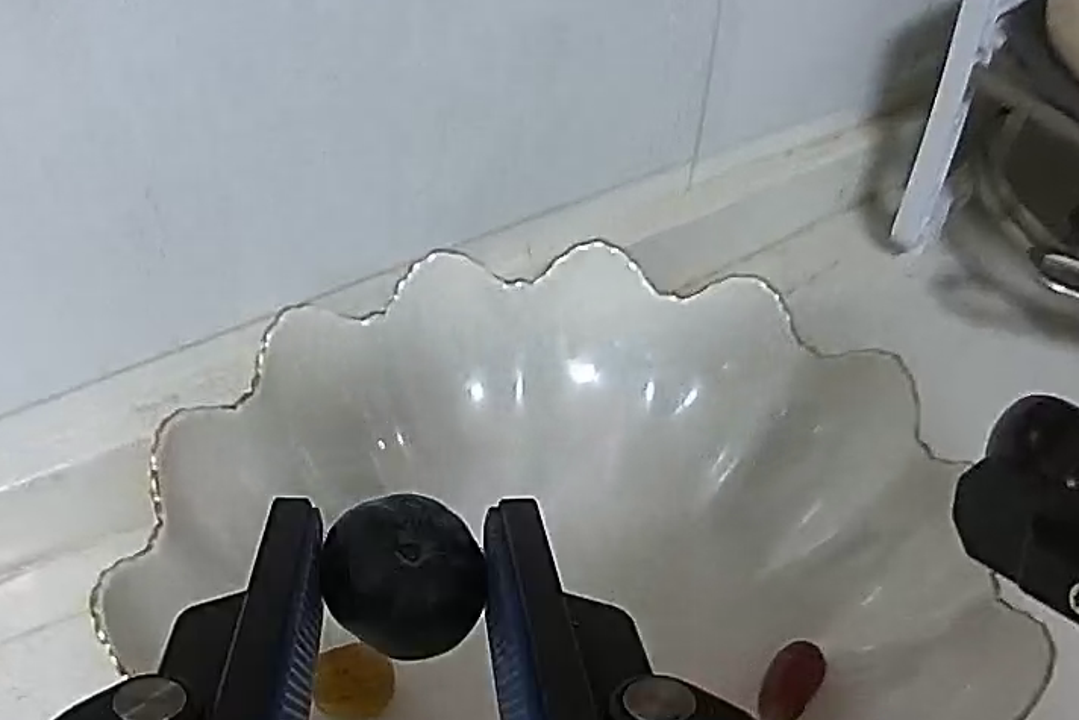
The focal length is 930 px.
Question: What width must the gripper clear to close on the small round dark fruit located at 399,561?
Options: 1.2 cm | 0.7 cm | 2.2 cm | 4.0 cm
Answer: 2.2 cm

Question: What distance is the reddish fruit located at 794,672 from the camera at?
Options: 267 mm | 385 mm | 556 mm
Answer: 267 mm

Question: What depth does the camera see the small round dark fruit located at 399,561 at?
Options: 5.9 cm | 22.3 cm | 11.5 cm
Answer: 11.5 cm

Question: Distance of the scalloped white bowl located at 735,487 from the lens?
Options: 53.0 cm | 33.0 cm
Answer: 33.0 cm

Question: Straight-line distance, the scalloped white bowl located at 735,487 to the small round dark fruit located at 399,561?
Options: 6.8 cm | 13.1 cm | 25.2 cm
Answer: 25.2 cm

